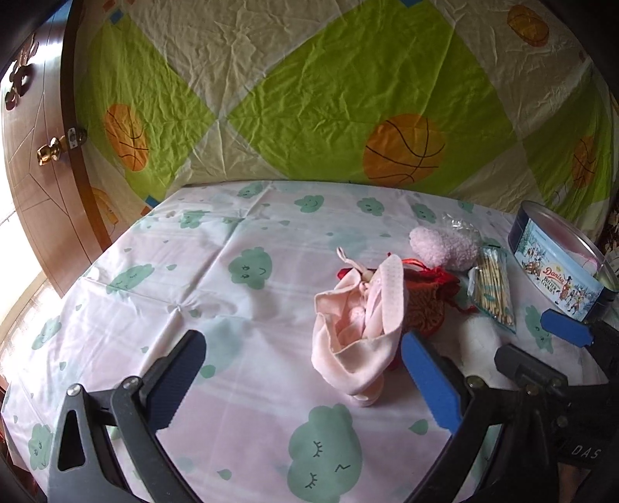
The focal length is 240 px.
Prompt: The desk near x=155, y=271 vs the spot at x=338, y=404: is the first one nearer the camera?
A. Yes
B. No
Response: B.

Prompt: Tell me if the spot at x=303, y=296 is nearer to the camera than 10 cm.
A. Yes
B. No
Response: B.

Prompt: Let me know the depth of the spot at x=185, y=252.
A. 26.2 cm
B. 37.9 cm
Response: A.

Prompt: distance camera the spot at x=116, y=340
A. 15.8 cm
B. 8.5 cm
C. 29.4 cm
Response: A.

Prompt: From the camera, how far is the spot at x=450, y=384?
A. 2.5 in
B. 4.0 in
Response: A.

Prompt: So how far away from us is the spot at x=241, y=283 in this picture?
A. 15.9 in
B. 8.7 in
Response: B.

